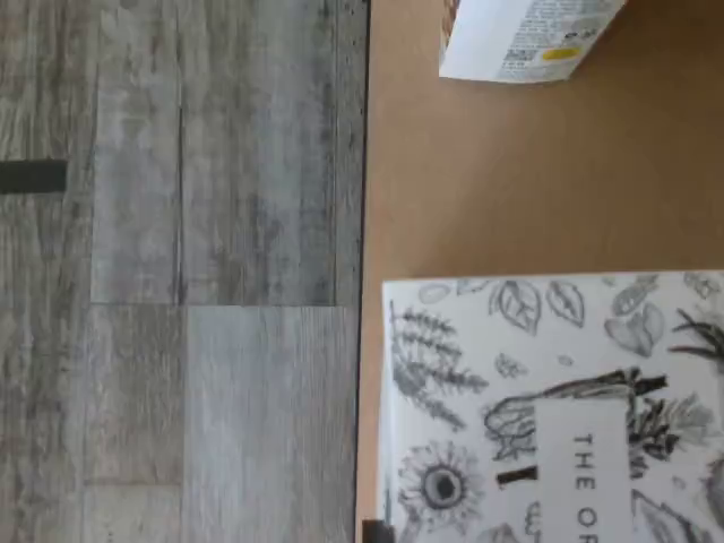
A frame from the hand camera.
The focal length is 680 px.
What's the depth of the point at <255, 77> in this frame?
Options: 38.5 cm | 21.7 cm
38.5 cm
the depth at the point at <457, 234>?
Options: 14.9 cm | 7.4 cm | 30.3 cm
30.3 cm
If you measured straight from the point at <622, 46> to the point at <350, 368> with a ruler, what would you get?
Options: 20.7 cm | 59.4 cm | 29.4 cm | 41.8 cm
20.7 cm
